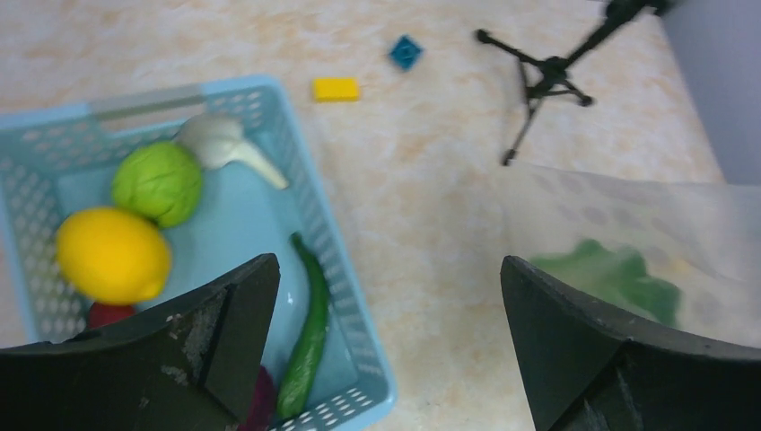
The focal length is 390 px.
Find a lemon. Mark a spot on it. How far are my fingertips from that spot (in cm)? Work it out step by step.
Where the fingertips would meet: pixel (386, 266), depth ≈ 14.9 cm
Lemon: pixel (115, 253), depth ≈ 28.2 cm
Forward = object depth - fingertip depth = 28.2 - 14.9 = 13.3 cm
Right of the fingertips ≈ -19.9 cm
Down from the fingertips ≈ 0.9 cm
Straight-line distance = sqrt(forward^2 + right^2 + down^2) = sqrt(13.3^2 + (-19.9)^2 + 0.9^2) = 24.0 cm
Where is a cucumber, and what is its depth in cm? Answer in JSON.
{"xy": [308, 350], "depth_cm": 33.7}
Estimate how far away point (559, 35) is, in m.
0.60
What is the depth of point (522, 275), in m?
0.12
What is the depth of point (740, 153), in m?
0.65
